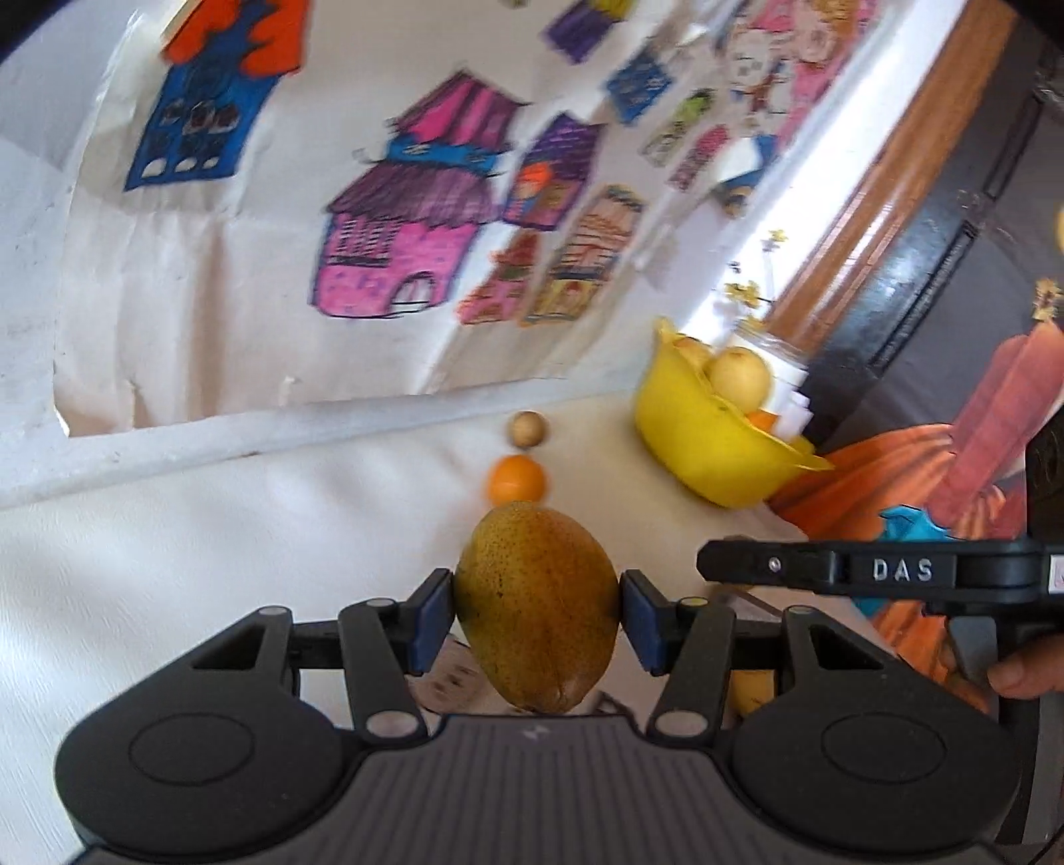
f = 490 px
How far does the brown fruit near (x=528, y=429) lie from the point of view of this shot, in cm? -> 33.1 centimetres
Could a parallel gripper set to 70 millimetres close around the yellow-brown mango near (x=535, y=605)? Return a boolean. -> true
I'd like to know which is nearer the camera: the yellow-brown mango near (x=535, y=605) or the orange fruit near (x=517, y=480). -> the yellow-brown mango
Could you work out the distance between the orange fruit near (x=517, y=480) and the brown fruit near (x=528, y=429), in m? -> 0.068 metres
